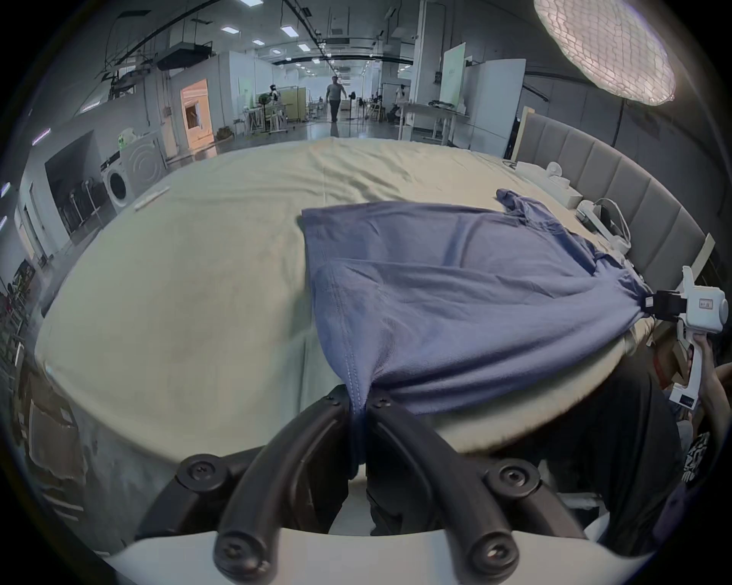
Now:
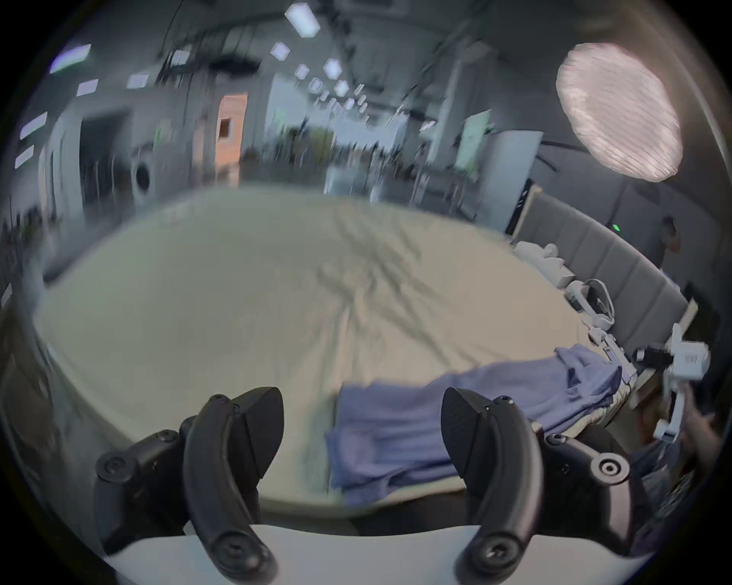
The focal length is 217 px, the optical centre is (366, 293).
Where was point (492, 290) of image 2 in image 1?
[495, 204]
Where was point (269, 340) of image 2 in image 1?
[229, 287]
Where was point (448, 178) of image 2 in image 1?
[435, 113]
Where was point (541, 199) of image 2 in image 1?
[536, 120]
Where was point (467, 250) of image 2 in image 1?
[462, 169]
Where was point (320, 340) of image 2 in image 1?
[287, 274]
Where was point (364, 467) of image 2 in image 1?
hidden
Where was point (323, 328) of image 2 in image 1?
[291, 261]
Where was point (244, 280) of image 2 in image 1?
[208, 235]
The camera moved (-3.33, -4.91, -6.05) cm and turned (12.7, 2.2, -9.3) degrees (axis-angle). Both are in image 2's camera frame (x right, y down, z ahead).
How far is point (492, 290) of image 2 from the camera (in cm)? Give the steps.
In image 1: (495, 204)
Lens distortion: too large to triangulate
Depth by eye ~ 49.5 cm
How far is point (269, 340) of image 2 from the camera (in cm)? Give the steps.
In image 1: (229, 287)
Lens distortion: too large to triangulate
Depth by eye ~ 26.6 cm
